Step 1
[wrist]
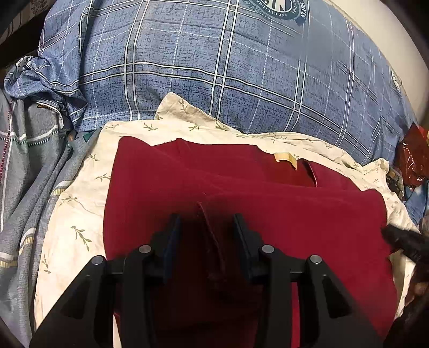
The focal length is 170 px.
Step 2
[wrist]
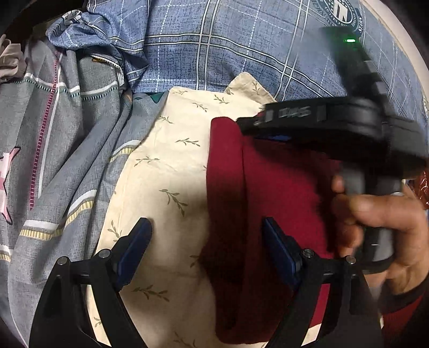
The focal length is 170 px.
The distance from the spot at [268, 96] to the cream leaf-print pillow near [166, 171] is 20.9 cm.
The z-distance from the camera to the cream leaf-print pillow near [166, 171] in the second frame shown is 14.1 cm.
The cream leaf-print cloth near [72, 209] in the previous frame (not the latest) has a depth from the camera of 11.6 cm.
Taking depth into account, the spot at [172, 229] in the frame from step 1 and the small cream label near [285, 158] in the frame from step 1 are 19.4 cm apart.
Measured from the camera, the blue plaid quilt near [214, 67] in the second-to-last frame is 22.2 cm away.
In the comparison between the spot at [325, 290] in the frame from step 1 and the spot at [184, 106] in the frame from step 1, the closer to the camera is the spot at [325, 290] in the frame from step 1.
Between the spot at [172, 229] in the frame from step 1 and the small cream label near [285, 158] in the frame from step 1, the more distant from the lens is the small cream label near [285, 158] in the frame from step 1.
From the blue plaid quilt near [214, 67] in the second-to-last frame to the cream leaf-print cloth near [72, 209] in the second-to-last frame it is 26.9 cm.
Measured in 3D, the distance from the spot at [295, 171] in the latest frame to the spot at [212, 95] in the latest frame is 17.7 cm.
